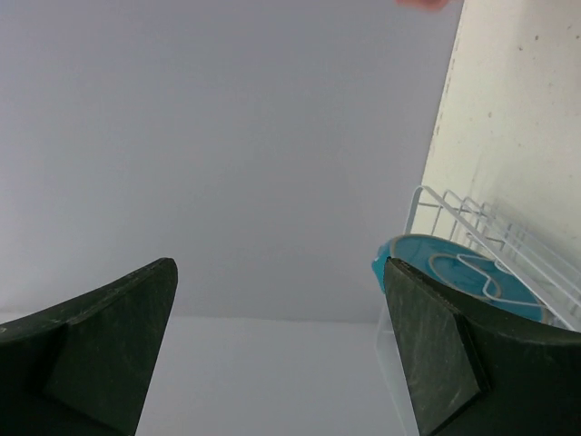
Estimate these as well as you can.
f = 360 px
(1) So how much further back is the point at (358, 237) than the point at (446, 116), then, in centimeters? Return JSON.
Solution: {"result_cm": 12.6}
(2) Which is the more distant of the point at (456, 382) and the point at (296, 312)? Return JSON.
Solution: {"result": "point at (296, 312)"}
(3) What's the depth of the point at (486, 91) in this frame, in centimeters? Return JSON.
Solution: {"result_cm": 51.3}
